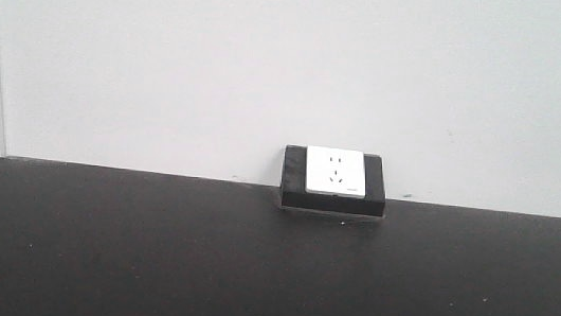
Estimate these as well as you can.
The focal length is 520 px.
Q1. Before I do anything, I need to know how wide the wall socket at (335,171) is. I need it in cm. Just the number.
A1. 8.6

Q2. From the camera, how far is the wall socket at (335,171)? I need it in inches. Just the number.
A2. 29.7

